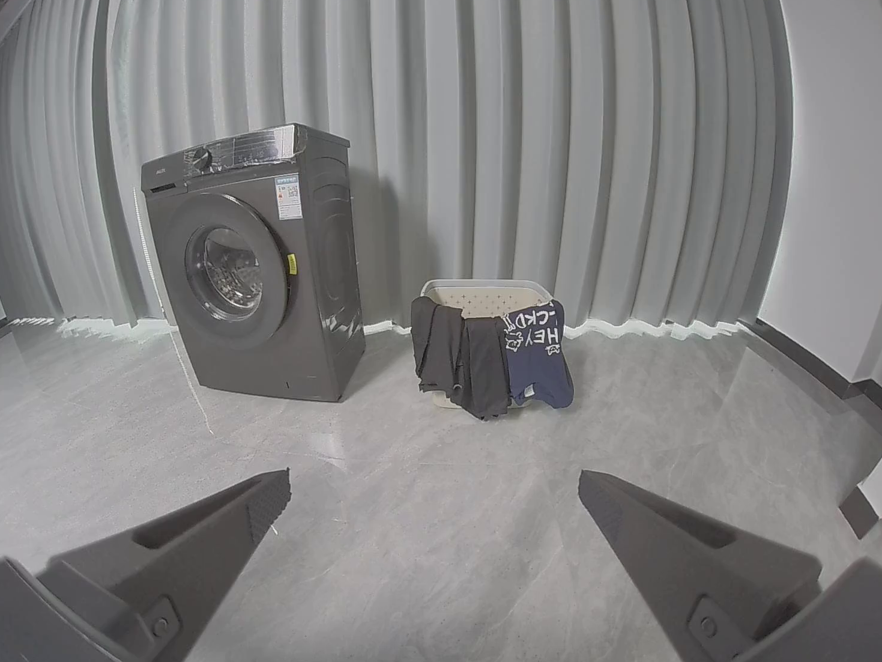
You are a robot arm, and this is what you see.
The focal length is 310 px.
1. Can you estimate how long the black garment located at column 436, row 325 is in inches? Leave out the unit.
9.4
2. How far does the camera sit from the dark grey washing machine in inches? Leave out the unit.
28.8
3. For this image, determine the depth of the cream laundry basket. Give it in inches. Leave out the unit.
41.5
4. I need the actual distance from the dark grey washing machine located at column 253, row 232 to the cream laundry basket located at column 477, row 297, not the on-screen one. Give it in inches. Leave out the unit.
28.1
